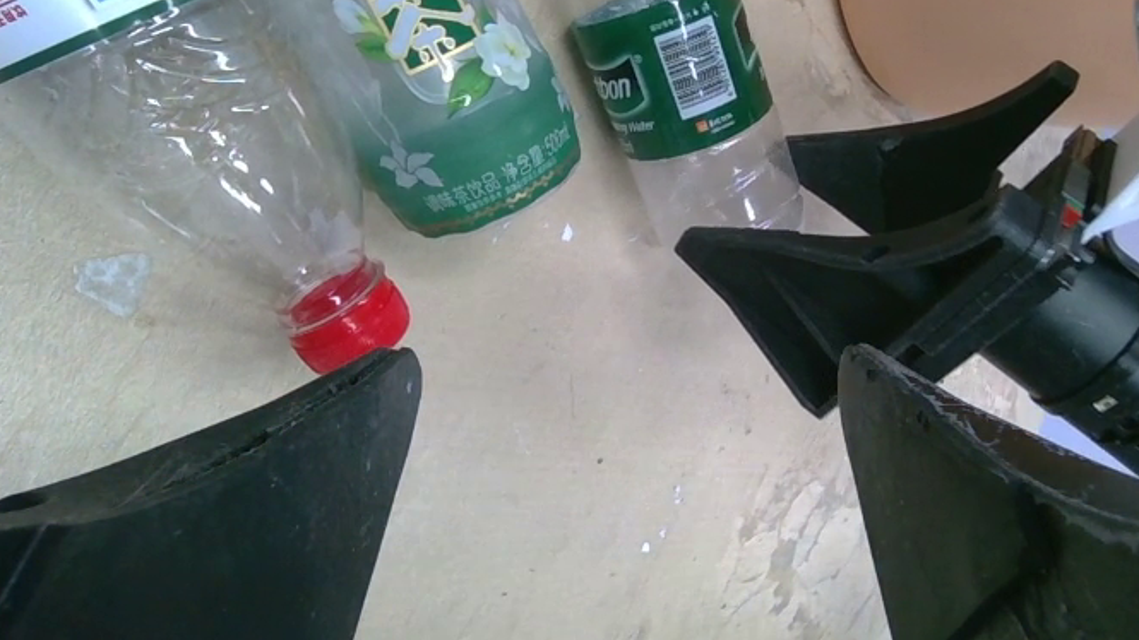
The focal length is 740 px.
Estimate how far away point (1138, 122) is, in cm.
21.7
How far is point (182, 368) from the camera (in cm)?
21.3
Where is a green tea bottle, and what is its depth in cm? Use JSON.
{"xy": [441, 26], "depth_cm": 19.1}
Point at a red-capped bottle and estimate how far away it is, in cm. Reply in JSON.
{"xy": [338, 320], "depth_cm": 20.0}
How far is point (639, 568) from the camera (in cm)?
35.6
